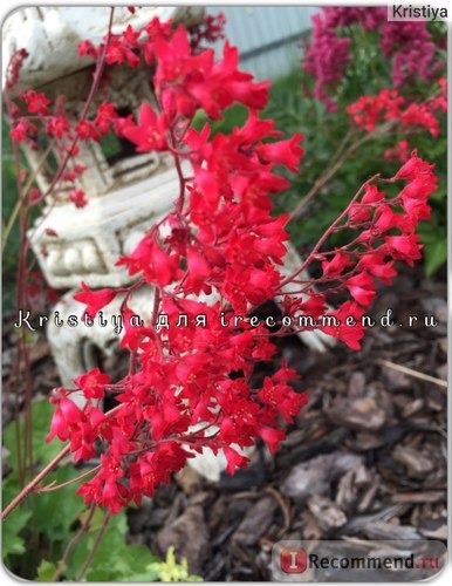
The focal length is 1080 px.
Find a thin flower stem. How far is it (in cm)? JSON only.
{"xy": [327, 233], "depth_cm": 43.0}
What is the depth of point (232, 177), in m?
0.371
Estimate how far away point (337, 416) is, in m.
0.642
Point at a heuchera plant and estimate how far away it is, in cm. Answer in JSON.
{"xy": [213, 268], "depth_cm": 39.6}
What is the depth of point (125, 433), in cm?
42.4
